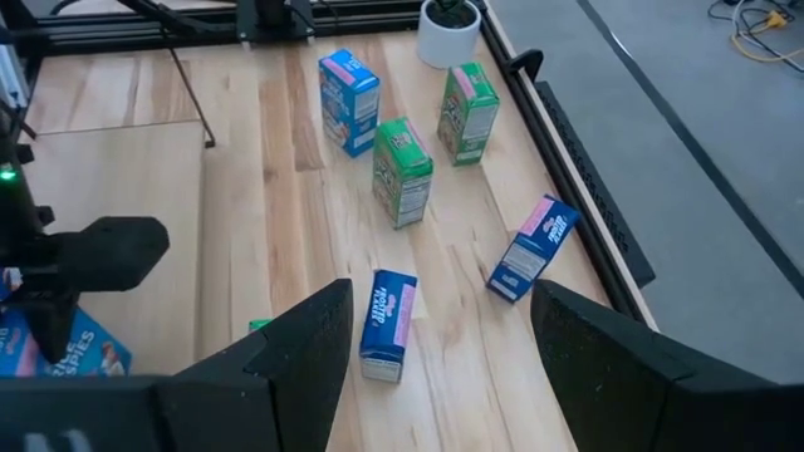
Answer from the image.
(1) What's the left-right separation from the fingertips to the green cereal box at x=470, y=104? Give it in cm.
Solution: Probably 6.5 centimeters to the right.
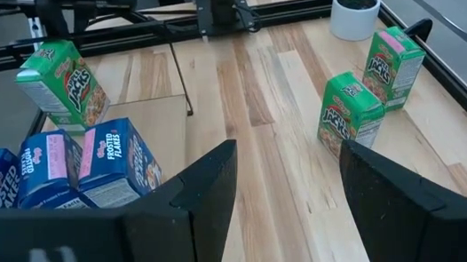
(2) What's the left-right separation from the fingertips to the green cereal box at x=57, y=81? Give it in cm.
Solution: Probably 29.0 centimeters to the left.
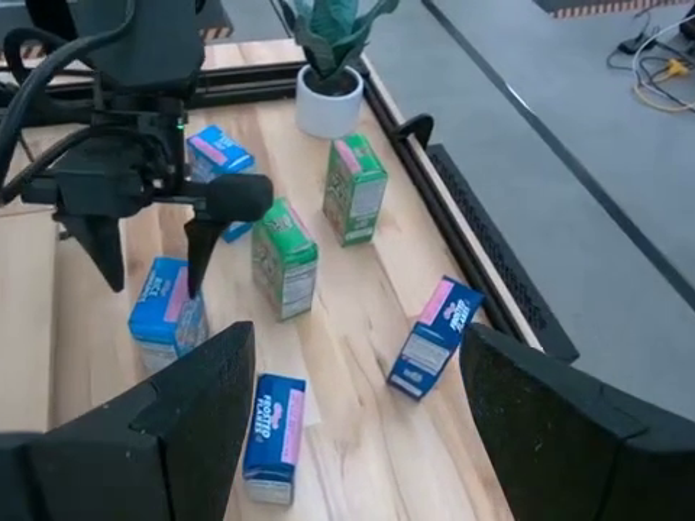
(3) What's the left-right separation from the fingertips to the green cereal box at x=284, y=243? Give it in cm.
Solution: Probably 4.3 centimeters to the left.
